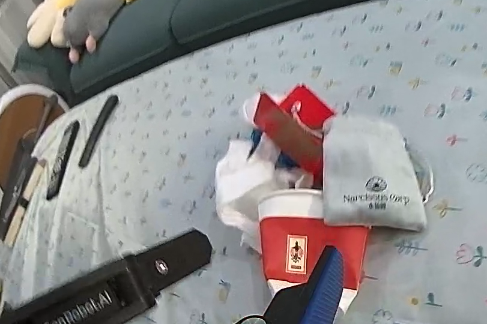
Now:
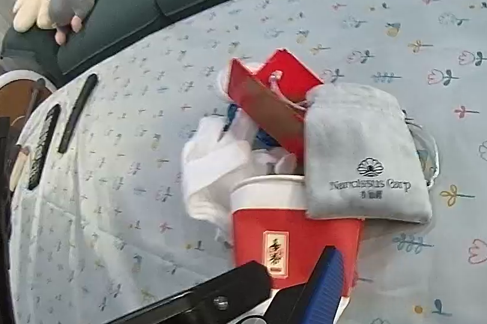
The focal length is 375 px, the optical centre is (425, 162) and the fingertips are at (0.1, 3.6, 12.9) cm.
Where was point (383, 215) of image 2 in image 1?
[387, 223]
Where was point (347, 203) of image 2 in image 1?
[357, 213]
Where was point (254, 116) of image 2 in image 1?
[277, 141]
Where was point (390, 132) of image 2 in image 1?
[393, 156]
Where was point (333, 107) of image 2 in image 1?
[346, 134]
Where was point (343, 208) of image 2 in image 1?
[354, 217]
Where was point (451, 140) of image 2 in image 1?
[444, 163]
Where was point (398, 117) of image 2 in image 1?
[399, 144]
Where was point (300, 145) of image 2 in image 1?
[318, 165]
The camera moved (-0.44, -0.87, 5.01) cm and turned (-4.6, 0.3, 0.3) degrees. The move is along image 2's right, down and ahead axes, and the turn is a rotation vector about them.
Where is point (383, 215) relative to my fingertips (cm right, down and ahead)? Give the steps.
Match in image 1: (387, 223)
Lens distortion: small
Corrected for the turn = (387, 223) rotated by (4.6, -0.3, -0.3) degrees = (386, 193)
Disparity in y = 193 - 215 = -22 px
Pixels from centre = 193 - 162 = 31 px
Depth = (focal length * move down - pixels from centre * move ahead) / disparity = (375 * (-0.87) - 31 * 5.01) / (-22) = (-326.25 - 155.31) / (-22) = -481.56 / (-22) = 21.9 cm
Right of the camera = (x - centre x) * depth / focal length = (383 - 425) * 21.9 / 375 = -2.5 cm
Down from the camera = (y - centre y) * depth / focal length = (215 - 162) * 21.9 / 375 = 3.1 cm
From the fingertips = (right, down, depth) - fingertips = (-2.5, 3.1, 21.9) - (0.1, 3.6, 12.9) = (-2.6, -0.5, 9.0) cm
Between the fingers? no
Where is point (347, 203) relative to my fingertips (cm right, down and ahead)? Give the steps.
Match in image 1: (357, 213)
Lens distortion: small
Corrected for the turn = (357, 213) rotated by (4.6, -0.3, -0.3) degrees = (356, 183)
Disparity in y = 183 - 203 = -20 px
Pixels from centre = 183 - 162 = 21 px
Depth = (focal length * move down - pixels from centre * move ahead) / disparity = (375 * (-0.87) - 21 * 5.01) / (-20) = (-326.25 - 105.21) / (-20) = -431.46 / (-20) = 21.6 cm
Right of the camera = (x - centre x) * depth / focal length = (347 - 425) * 21.6 / 375 = -4.5 cm
Down from the camera = (y - centre y) * depth / focal length = (203 - 162) * 21.6 / 375 = 2.4 cm
From the fingertips = (right, down, depth) - fingertips = (-4.5, 2.4, 21.6) - (0.1, 3.6, 12.9) = (-4.6, -1.2, 8.7) cm
Between the fingers? no
